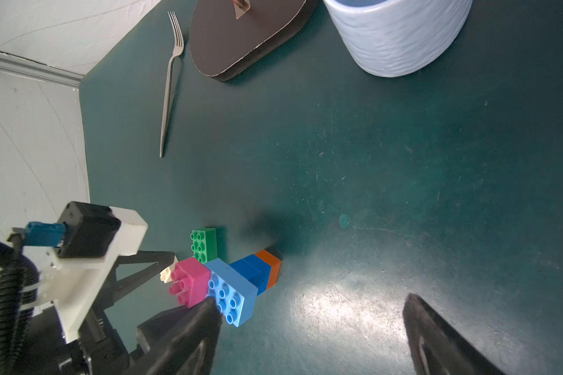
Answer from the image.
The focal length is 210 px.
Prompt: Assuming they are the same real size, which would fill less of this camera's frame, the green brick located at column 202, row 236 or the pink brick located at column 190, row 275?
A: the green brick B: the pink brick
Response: A

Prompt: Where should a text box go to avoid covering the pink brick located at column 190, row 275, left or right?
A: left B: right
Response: B

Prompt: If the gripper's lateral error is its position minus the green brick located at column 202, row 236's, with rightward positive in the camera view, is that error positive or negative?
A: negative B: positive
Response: B

